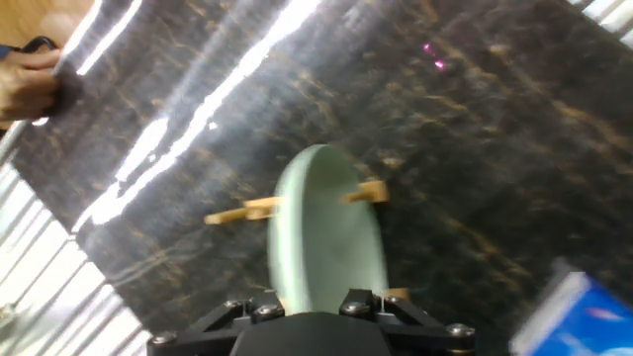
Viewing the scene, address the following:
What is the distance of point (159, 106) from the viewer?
1.809 ft

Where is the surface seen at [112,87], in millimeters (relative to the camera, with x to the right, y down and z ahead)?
(-264, -110, 573)

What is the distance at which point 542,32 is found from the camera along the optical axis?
404 mm

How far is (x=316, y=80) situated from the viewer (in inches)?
18.90

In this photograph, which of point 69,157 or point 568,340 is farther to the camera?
point 69,157

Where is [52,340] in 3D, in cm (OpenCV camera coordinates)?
(-38.4, 24.1, 64.6)

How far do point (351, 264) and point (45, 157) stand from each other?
0.461 m

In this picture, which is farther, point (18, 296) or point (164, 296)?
point (18, 296)

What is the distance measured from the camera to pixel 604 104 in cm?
39.2

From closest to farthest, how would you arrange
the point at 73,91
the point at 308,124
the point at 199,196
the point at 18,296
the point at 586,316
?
1. the point at 586,316
2. the point at 308,124
3. the point at 199,196
4. the point at 73,91
5. the point at 18,296

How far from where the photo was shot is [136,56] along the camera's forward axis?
0.556m

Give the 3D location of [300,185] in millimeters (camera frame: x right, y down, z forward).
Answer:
(-14, 9, 329)

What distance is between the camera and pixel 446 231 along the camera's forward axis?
17.52 inches

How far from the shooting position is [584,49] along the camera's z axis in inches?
15.53

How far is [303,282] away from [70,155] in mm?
462

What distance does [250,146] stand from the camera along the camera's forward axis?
0.513m

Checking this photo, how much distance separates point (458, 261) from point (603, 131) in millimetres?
175

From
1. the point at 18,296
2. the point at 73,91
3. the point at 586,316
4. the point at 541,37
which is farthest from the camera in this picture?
the point at 18,296

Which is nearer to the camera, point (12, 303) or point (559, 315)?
point (559, 315)

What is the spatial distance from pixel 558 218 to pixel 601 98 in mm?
112

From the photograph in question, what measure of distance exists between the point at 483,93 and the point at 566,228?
0.476ft

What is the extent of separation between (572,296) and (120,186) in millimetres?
520

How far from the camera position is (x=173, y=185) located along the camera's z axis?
55.4cm
